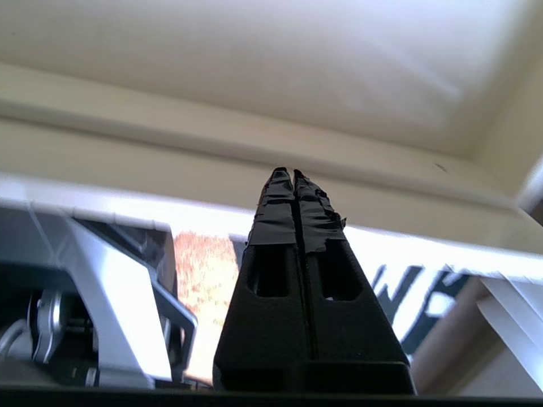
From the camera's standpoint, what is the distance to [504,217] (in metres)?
0.288

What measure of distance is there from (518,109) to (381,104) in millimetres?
106

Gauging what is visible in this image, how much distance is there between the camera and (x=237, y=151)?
0.248 metres

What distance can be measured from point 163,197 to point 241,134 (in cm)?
8.9

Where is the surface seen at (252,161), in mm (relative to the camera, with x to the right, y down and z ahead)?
(-13, -29, 250)

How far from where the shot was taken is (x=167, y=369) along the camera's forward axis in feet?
1.828

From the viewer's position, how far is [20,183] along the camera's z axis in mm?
176

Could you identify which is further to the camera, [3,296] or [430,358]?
[430,358]

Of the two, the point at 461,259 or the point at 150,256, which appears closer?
the point at 461,259

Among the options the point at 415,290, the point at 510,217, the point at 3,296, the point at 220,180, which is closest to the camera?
the point at 220,180

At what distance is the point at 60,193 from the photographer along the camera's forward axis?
18.1 centimetres

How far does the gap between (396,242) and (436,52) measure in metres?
0.156

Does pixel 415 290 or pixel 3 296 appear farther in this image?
pixel 415 290

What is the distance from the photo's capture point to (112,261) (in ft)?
1.457

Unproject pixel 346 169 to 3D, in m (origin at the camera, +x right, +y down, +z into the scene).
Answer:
(0.054, -0.025, 0.267)

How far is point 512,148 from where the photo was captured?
11.62 inches

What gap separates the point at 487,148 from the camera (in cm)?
32.0

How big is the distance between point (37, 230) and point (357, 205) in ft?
1.203

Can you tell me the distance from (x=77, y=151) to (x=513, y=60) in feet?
1.058

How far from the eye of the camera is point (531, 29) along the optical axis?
10.81 inches

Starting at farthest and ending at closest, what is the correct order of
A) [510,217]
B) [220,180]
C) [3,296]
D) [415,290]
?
[415,290] > [3,296] > [510,217] > [220,180]

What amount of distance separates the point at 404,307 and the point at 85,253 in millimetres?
705

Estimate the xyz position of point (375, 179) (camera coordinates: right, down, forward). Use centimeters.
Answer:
(7.8, -1.8, 27.4)
